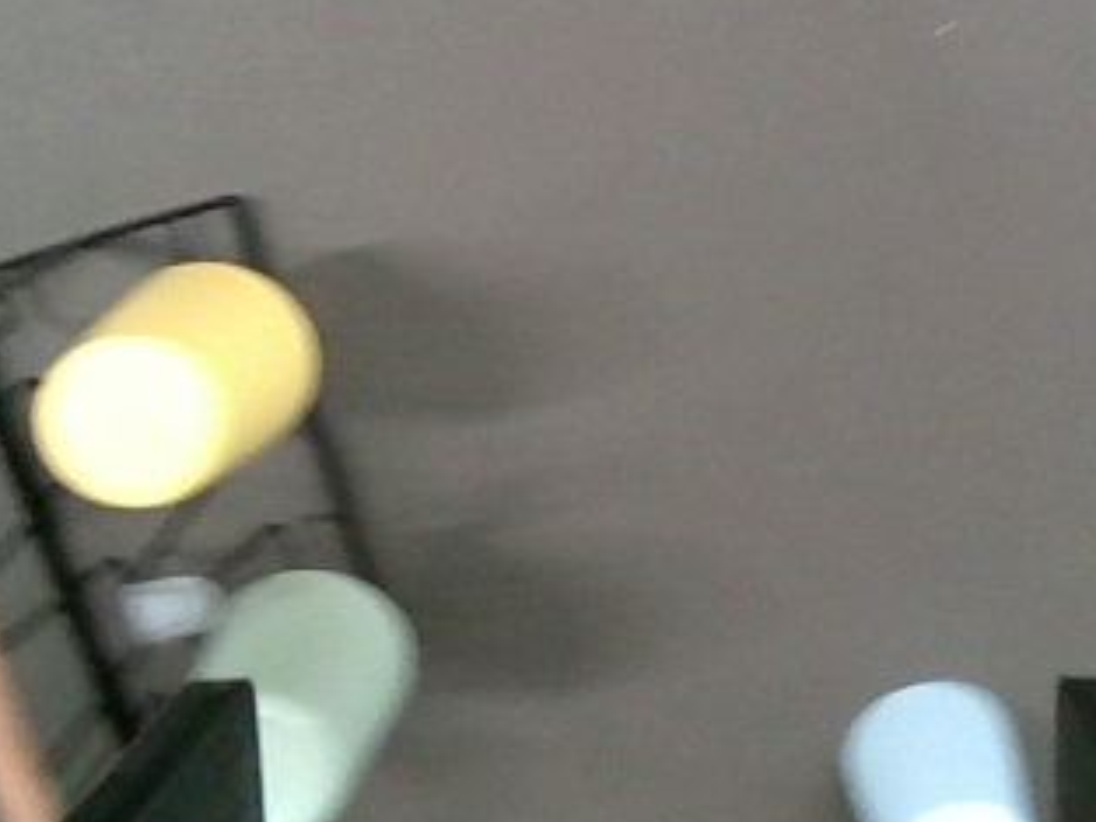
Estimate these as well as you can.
- Is the yellow cup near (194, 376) more or less of a hazard to an arm working on the right side of the view than to one on the left?
[A] less [B] more
- A
- Which side of the yellow cup do I nudge, right or left, so it ends up closer to the middle of the image?
[A] left [B] right
- A
